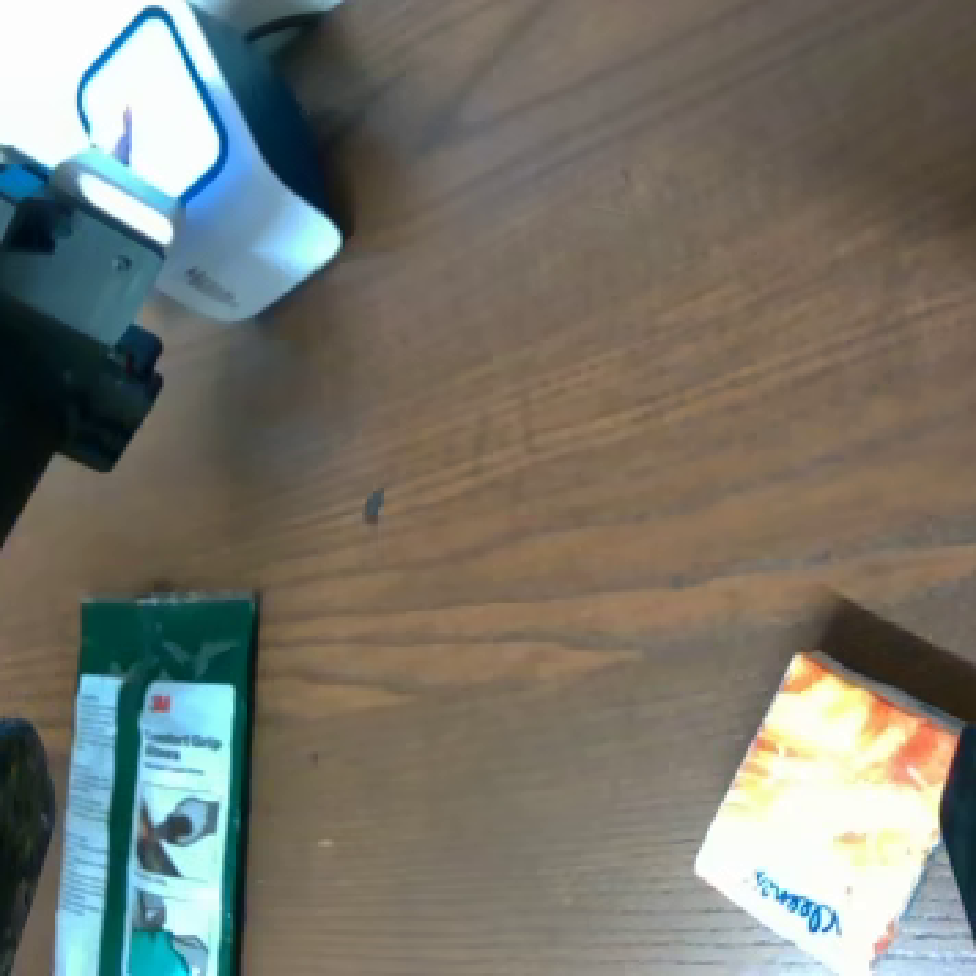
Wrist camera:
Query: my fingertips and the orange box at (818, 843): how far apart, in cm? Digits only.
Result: 18.3
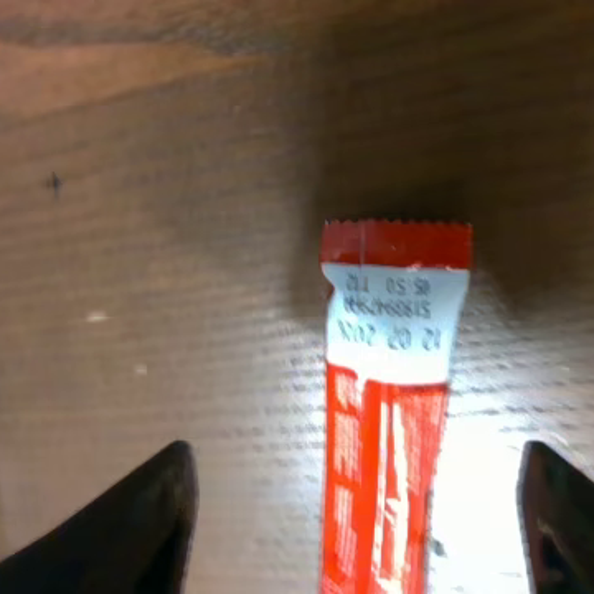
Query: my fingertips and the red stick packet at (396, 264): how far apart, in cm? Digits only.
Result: 4.5
